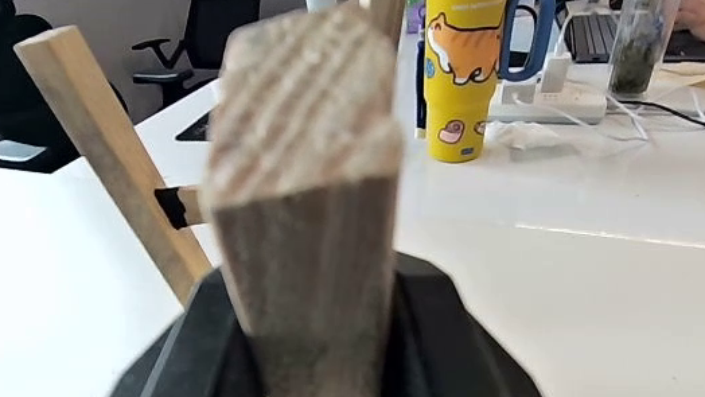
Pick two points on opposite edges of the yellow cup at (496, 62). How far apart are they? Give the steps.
True size ~ 13.4 cm
Endpoints: (425, 61), (542, 63)
Apparent size = sqrt((542 - 425)**2 + (63 - 61)**2) = 117 px
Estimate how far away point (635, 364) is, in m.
0.276
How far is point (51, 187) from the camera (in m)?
0.654
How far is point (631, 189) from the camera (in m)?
0.433
